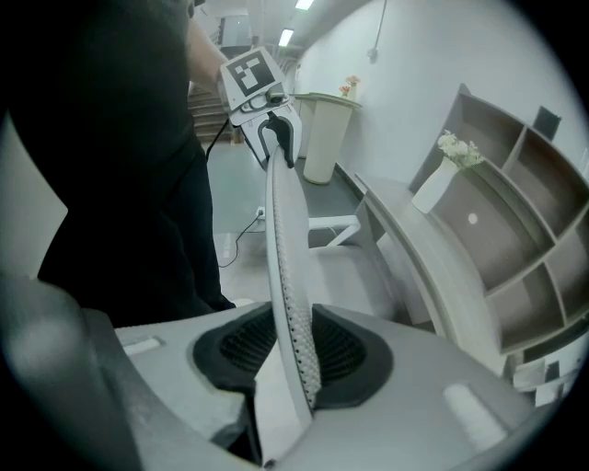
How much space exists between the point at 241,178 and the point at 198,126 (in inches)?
59.00

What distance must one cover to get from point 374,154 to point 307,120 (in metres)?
0.923

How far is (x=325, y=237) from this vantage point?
969mm

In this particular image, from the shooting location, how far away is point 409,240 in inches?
13.39

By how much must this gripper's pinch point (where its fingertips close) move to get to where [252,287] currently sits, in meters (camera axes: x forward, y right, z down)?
(0.781, -0.283, 0.298)

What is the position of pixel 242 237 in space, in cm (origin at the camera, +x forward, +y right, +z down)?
(89.3, -35.4, 1.2)

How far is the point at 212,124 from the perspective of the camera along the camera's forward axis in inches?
61.31

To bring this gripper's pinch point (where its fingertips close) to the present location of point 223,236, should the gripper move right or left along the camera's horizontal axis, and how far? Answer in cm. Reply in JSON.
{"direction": "left", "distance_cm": 45.8}

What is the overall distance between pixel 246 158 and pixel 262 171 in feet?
1.398

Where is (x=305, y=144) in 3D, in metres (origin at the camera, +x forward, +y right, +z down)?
(1.590, 0.125, -1.173)

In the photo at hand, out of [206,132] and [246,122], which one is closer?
[246,122]

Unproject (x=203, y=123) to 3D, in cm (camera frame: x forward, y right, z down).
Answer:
(151.8, -138.2, -169.9)

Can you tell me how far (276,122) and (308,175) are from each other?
45.83 inches

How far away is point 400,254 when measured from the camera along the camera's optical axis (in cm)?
41.0

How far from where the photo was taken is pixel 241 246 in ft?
3.129

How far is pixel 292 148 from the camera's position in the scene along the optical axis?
23.0cm

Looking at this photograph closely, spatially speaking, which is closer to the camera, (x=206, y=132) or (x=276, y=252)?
(x=276, y=252)

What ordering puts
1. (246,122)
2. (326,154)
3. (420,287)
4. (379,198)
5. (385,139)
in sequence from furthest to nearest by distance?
1. (326,154)
2. (385,139)
3. (379,198)
4. (420,287)
5. (246,122)

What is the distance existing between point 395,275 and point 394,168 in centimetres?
74.1

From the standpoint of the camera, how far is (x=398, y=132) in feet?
2.280

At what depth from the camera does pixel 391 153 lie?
0.807 metres

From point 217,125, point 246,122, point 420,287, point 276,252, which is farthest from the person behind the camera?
point 217,125

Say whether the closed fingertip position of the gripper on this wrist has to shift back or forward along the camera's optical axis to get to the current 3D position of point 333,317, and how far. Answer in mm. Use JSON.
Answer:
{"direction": "back", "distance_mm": 28}

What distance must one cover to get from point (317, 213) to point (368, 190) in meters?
0.553

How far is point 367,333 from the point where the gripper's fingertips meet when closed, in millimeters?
67

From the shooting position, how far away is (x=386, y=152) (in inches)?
33.22

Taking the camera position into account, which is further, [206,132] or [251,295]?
[206,132]
